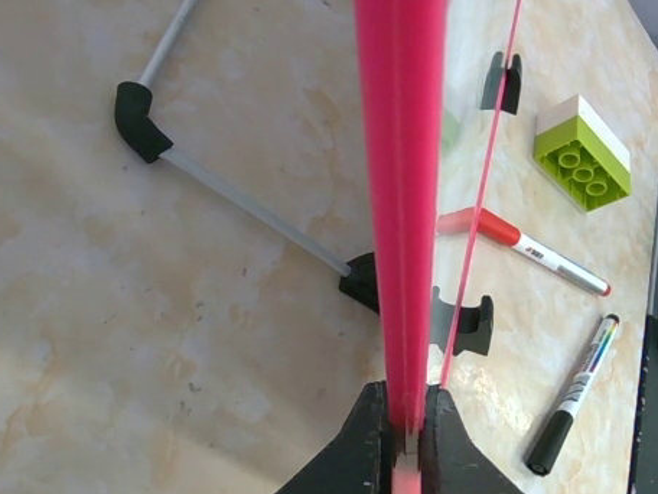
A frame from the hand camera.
sideways alignment to the marker at x=541, y=457: 3 inches right.
jaw tips to the marker at x=541, y=457 forward along the gripper's axis: 3 inches.
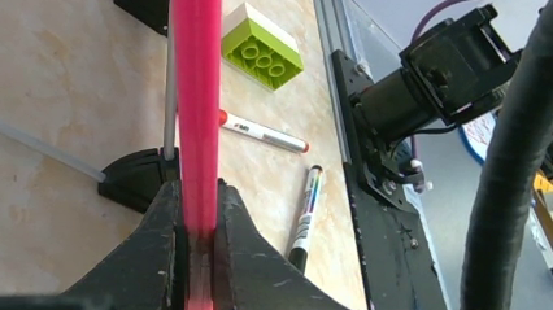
sideways alignment to the marker at x=240, y=126: 1 inch right.
jaw tips to the marker at x=240, y=126 forward along the gripper's axis: 7 inches.
